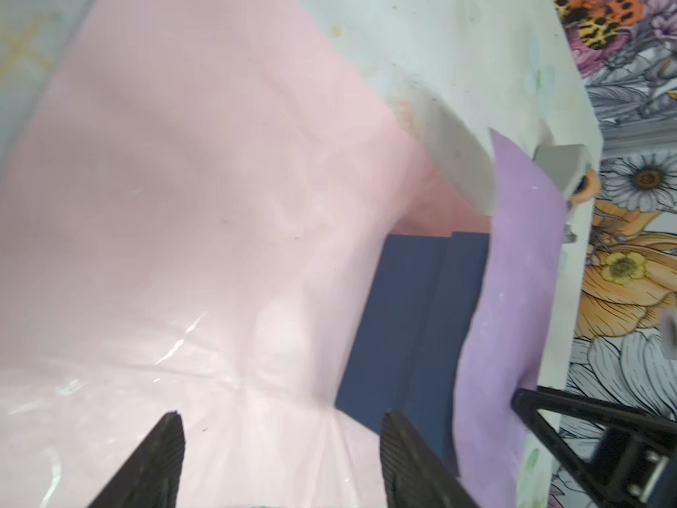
Prompt: How far does the point at [454, 38] lie from the point of view of this shot?
Response: roughly 0.328 metres

Prompt: How far does the gift box located at [403, 325] lie from the point of view of this shot?
Response: roughly 0.224 metres

Prompt: How far does the point at [58, 347] lie from the point of view of this shot?
Response: roughly 0.124 metres

Prompt: How far does the point at [503, 89] lie from the point of view of this shot?
Response: roughly 0.409 metres

Prompt: How far does the point at [181, 409] lie from the point of view of this shot?
Response: roughly 0.164 metres

Prompt: How far does the point at [487, 256] lie from the point of view of this shot?
Response: roughly 0.216 metres

